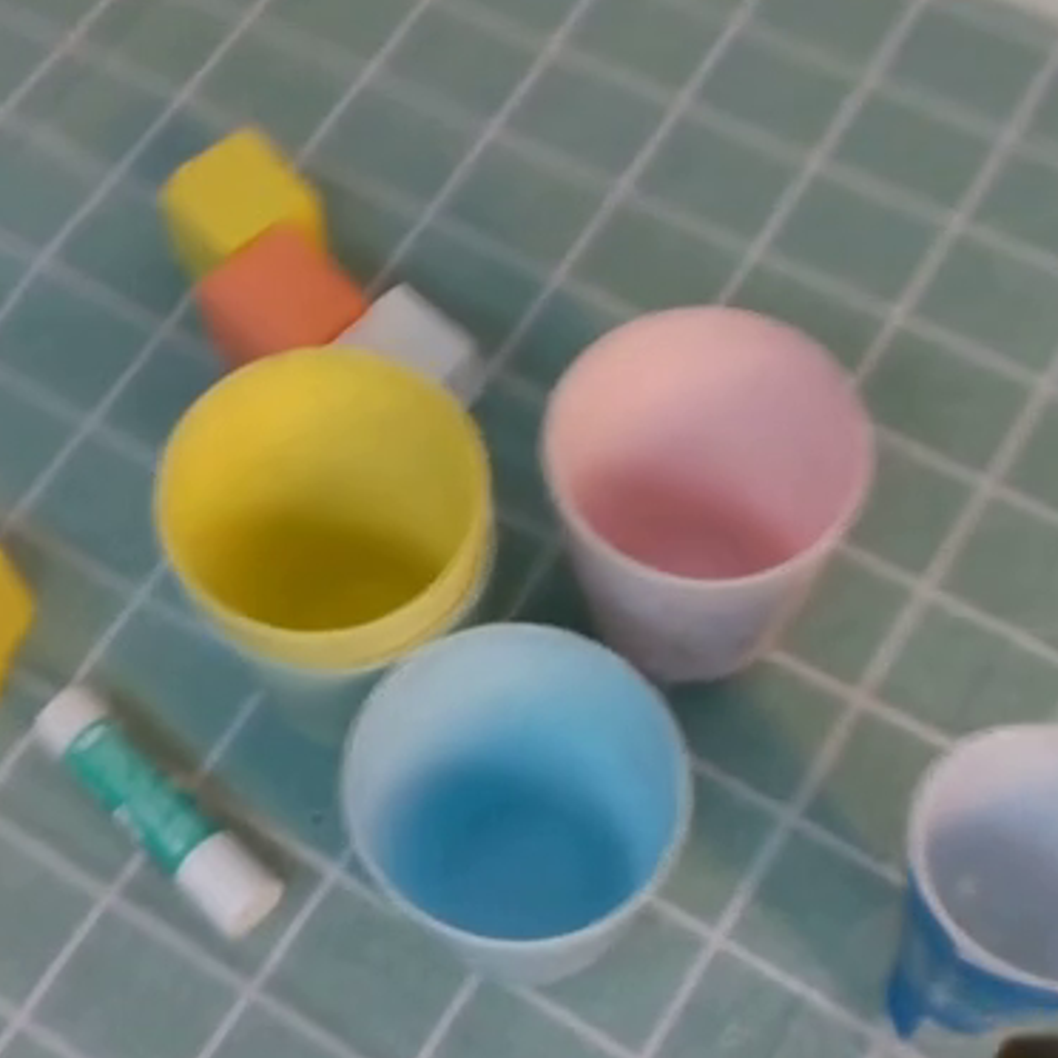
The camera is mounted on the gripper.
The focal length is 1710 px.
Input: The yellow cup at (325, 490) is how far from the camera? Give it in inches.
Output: 18.0 inches.
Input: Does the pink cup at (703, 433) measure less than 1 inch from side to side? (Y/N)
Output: N.
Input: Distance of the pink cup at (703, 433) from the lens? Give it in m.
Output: 0.466 metres.
